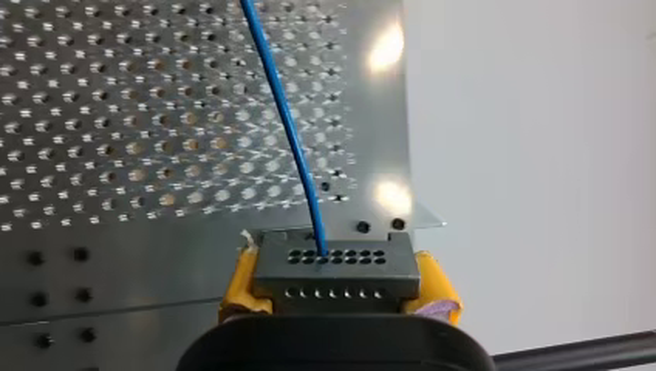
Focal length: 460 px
Query: Measure the straight-line distance from the point at x=50, y=197 to the point at x=463, y=271. Use meters. Leave out the unit.
Result: 0.342
Query: Which is further off, the point at x=50, y=197 or the point at x=463, y=271?
Result: point at x=463, y=271
Query: I want to know how far the point at x=599, y=50 is from the point at x=195, y=251. Use meters. Leave out the unit.
Result: 0.385
Query: Tell me which of the point at x=486, y=190 and the point at x=2, y=251 sits nearer to the lens.
Result: point at x=2, y=251
